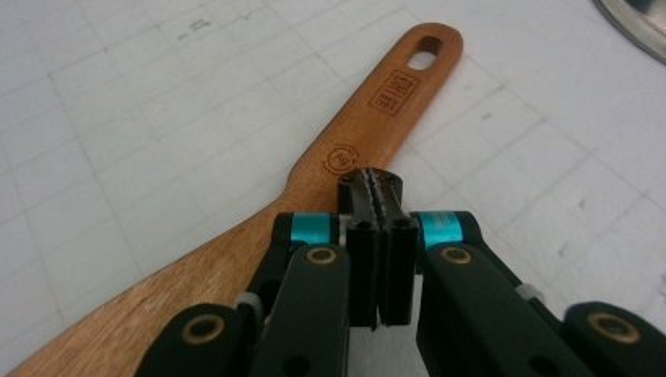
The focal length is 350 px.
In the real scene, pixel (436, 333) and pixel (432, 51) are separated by 11.8 cm, point to point.
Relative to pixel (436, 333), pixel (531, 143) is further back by 6.1 cm.
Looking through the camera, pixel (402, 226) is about 7.3 cm away.
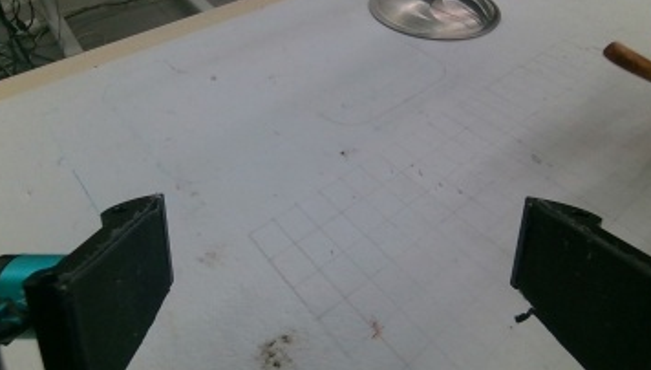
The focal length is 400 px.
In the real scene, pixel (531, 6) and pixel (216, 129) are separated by 40.7 cm, point to point.
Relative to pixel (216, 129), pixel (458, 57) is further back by 8.3 cm.
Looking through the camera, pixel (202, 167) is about 29.5 cm away.
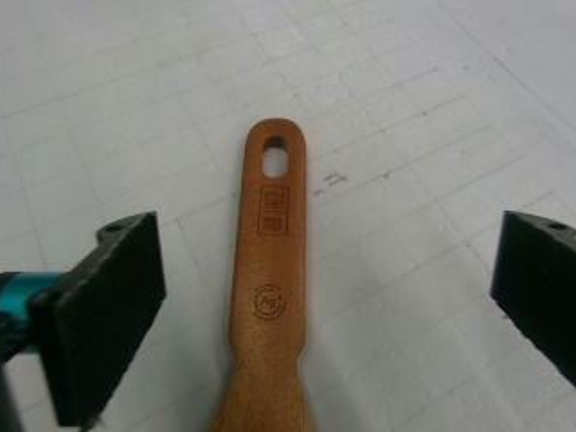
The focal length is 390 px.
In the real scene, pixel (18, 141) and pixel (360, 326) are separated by 15.6 cm, point to point.
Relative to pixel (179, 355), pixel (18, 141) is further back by 3.3 cm.
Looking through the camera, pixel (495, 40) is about 20.5 cm away.
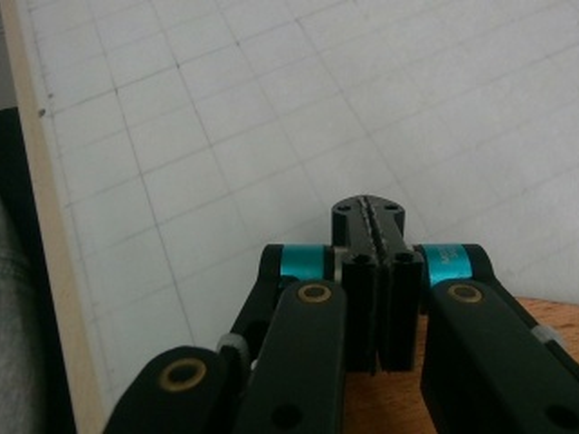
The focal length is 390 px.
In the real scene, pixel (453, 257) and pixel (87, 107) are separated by 13.5 cm, point to point.
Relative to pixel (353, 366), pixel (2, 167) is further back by 20.0 cm.
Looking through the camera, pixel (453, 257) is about 7.3 cm away.
